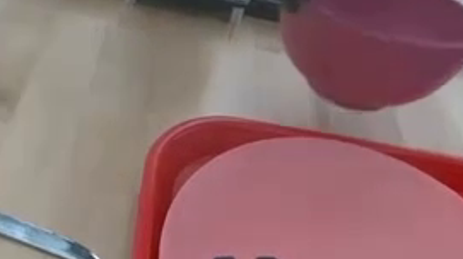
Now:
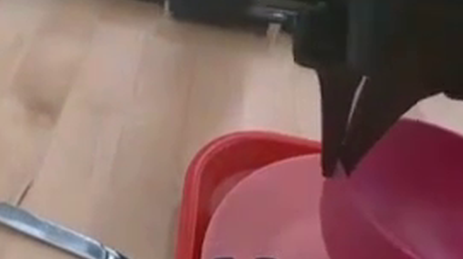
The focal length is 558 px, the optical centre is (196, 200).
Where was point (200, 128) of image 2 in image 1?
[162, 115]
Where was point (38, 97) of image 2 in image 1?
out of view
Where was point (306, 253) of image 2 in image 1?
[269, 237]
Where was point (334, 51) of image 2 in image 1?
moved
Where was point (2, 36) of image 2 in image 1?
out of view
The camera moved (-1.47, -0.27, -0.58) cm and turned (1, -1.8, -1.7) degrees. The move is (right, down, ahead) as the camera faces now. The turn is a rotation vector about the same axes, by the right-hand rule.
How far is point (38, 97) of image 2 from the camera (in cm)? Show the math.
Same point in image 1: out of view, so can't triangulate
Depth ≈ 42.9 cm
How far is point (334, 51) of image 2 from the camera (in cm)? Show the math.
Same point in image 1: it moved, so can't triangulate
Depth ≈ 23.2 cm
